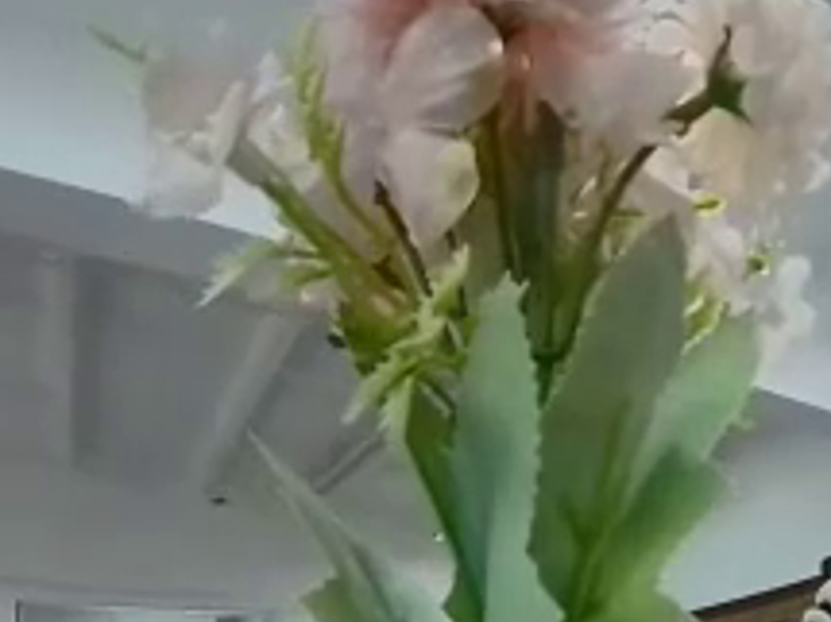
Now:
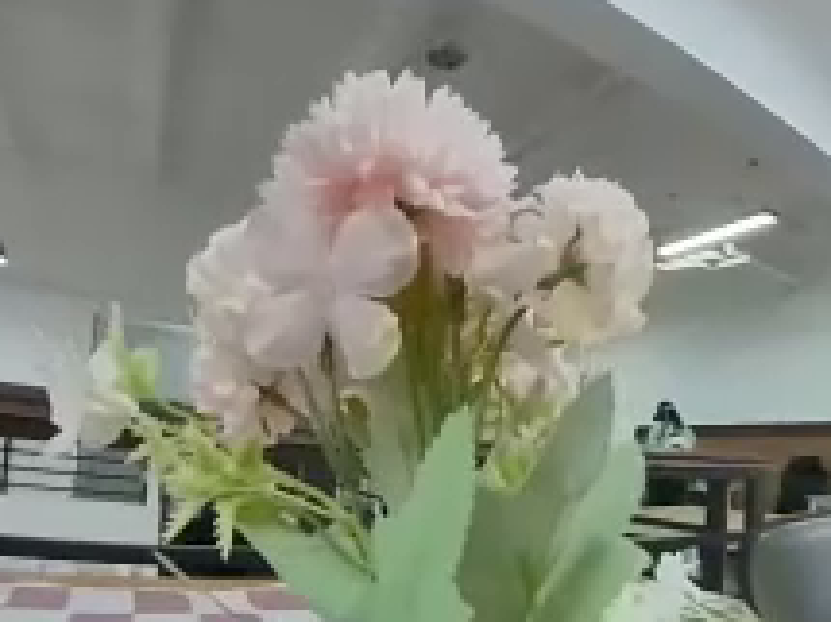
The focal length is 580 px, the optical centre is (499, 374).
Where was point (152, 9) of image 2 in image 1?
[54, 304]
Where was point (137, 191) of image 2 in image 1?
[51, 473]
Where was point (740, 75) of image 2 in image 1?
hidden
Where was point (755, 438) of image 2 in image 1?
[720, 618]
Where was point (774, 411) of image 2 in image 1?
[729, 590]
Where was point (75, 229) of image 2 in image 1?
out of view
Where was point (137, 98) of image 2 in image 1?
[45, 386]
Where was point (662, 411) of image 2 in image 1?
hidden
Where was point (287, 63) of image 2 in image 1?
[192, 345]
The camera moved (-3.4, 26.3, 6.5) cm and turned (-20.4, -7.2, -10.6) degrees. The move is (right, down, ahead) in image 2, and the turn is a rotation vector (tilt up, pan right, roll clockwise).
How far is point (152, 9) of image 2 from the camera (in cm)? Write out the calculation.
Match in image 1: (54, 304)
Lens distortion: too large to triangulate
Depth by eye ~ 313.9 cm
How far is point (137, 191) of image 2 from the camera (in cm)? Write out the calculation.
Match in image 1: (51, 473)
Lens distortion: too large to triangulate
Depth by eye ~ 560.7 cm
